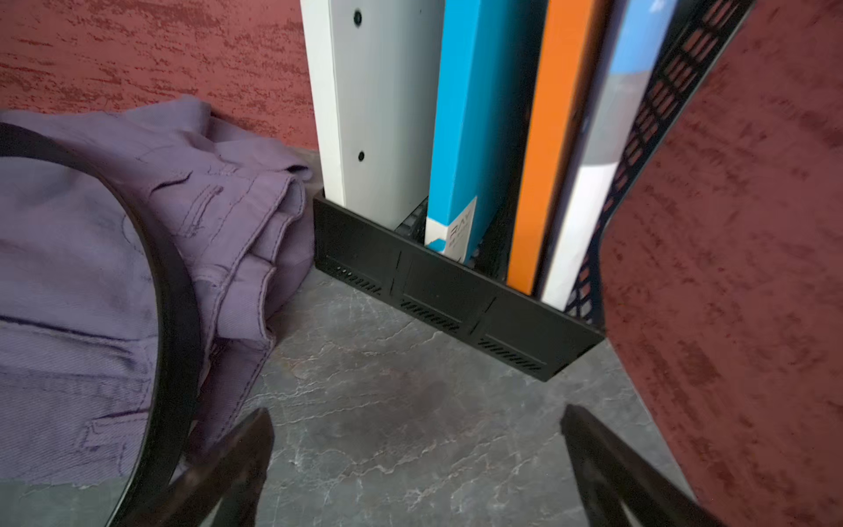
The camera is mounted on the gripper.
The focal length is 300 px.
Q: is the gripper right of the trousers near (x=69, y=274)
A: Yep.
Q: How far off is the belt near (x=178, y=296) from the hand's fingertips? Measure in m.
A: 0.180 m.
Q: How far must the end effector move forward until its tips are level with the trousers near (x=69, y=274)? Measure in m.
A: 0.100 m.
